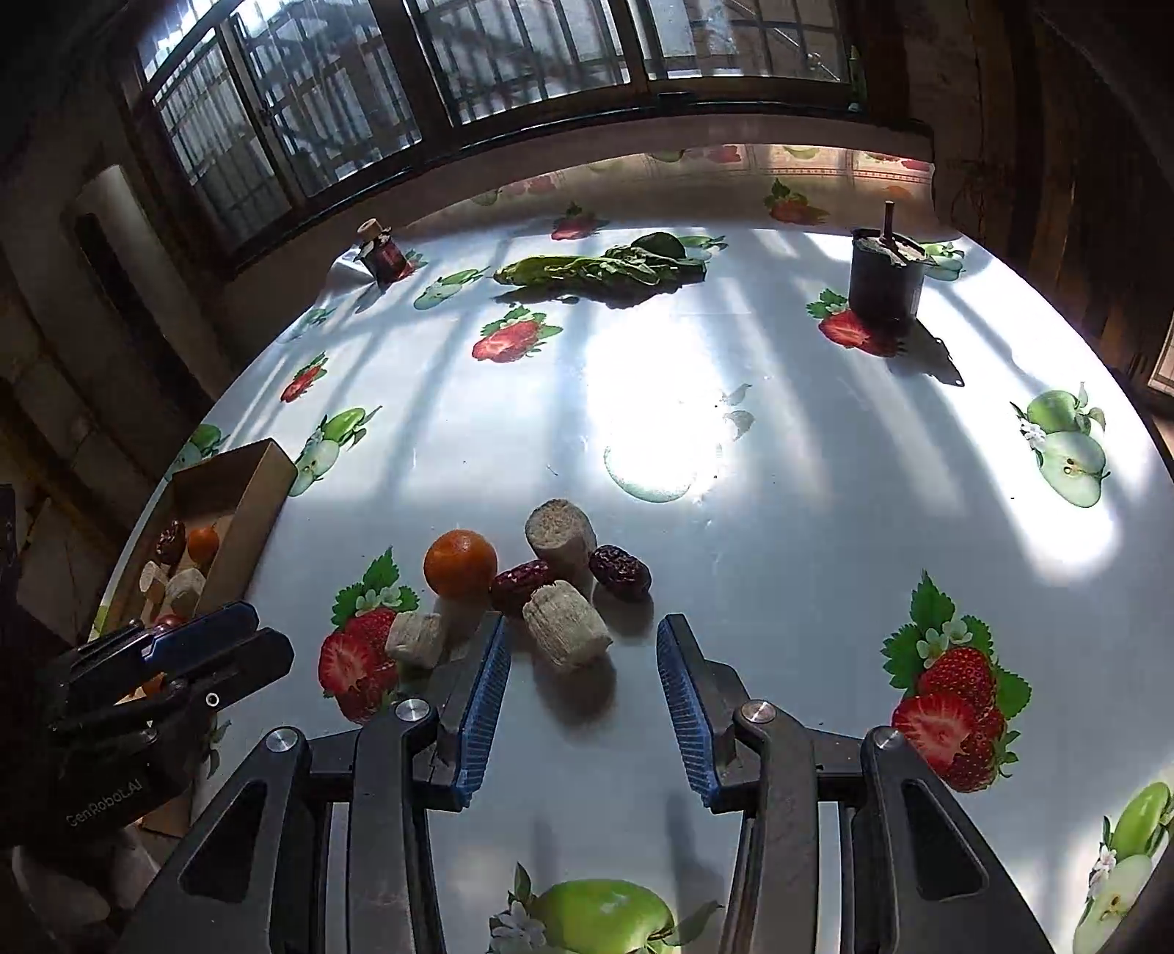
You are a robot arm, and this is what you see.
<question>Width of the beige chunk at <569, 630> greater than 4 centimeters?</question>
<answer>no</answer>
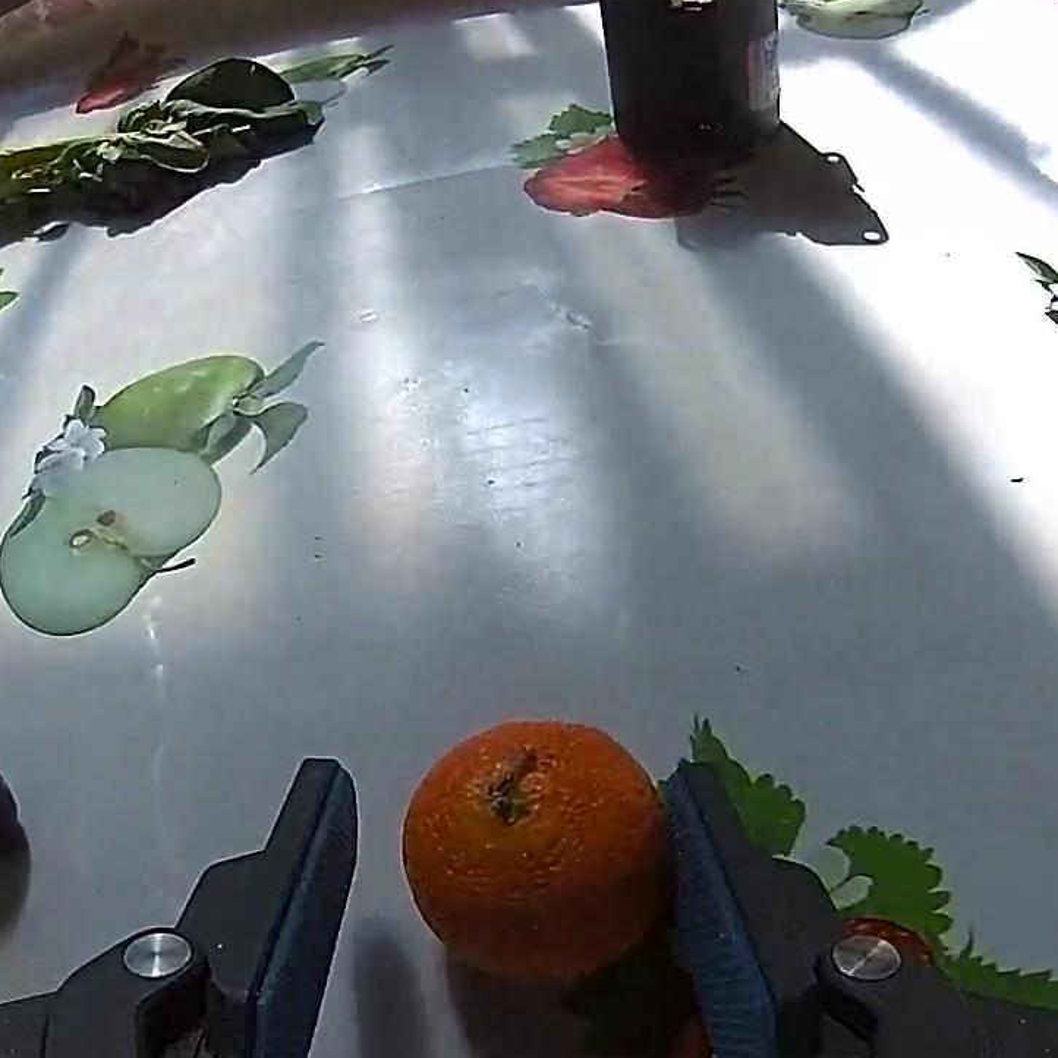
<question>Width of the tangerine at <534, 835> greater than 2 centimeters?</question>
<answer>yes</answer>
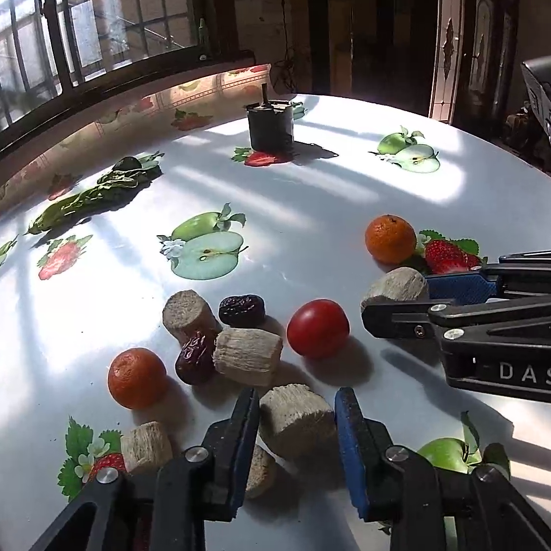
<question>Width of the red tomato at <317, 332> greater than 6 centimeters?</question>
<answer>no</answer>
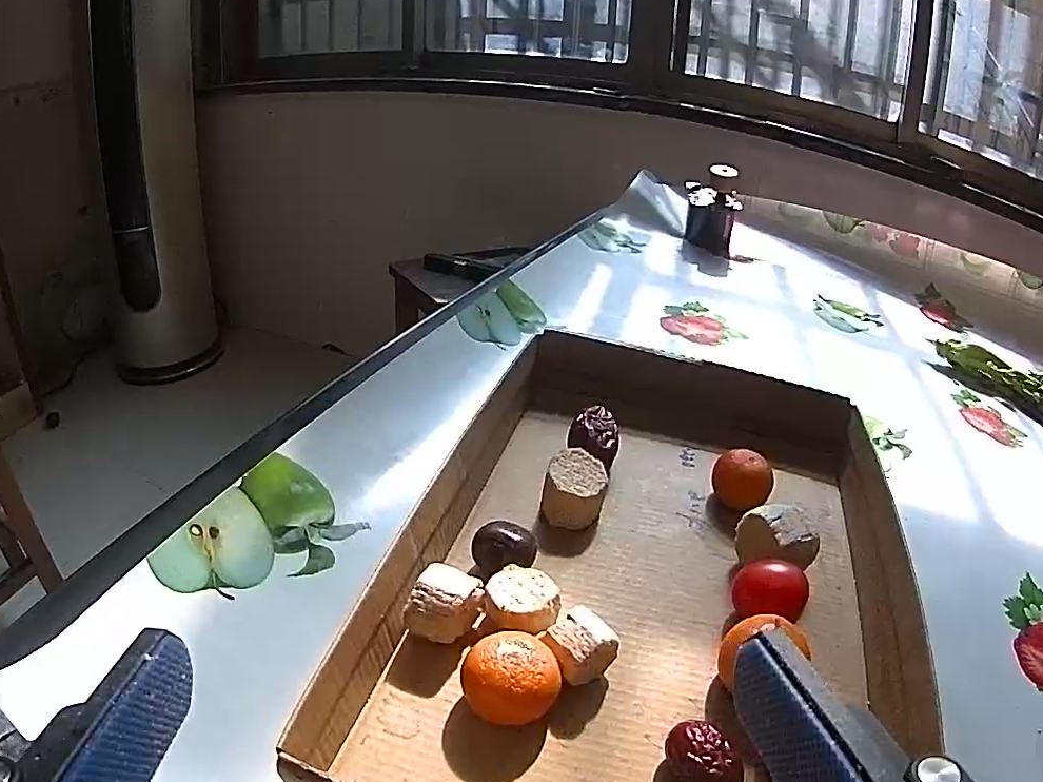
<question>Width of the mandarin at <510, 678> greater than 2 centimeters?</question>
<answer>yes</answer>
